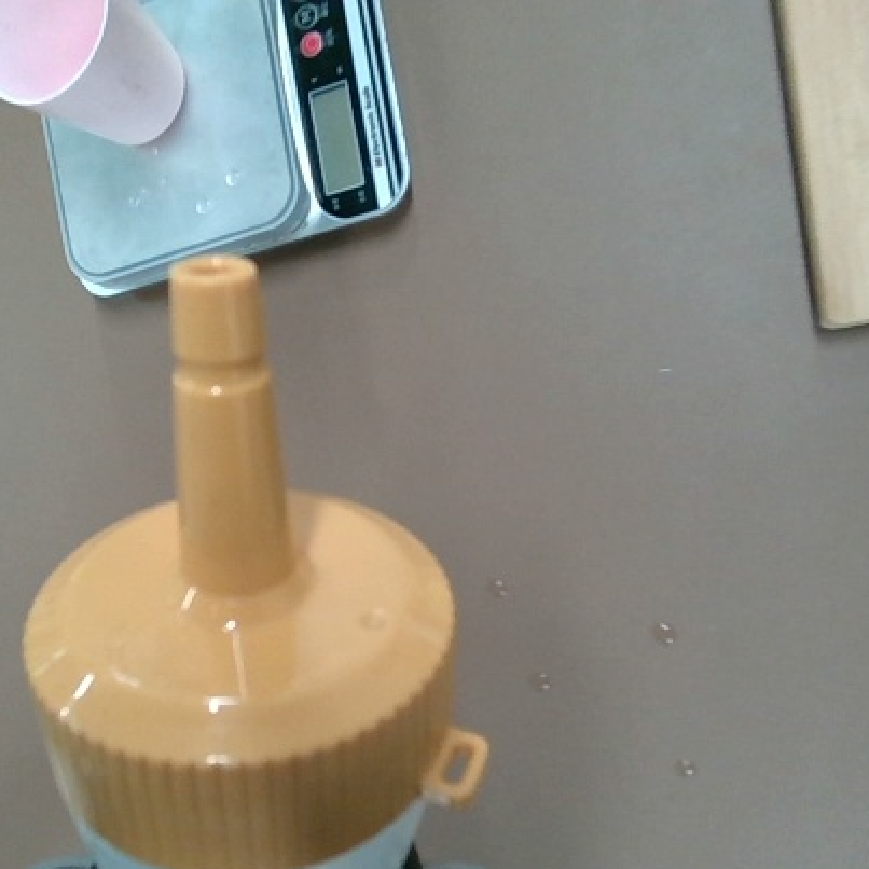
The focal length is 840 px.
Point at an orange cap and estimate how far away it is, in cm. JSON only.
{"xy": [238, 652], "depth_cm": 8.9}
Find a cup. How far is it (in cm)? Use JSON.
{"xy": [95, 65], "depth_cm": 36.3}
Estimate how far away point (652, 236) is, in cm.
40.4
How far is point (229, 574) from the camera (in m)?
0.093
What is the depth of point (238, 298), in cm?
8.0
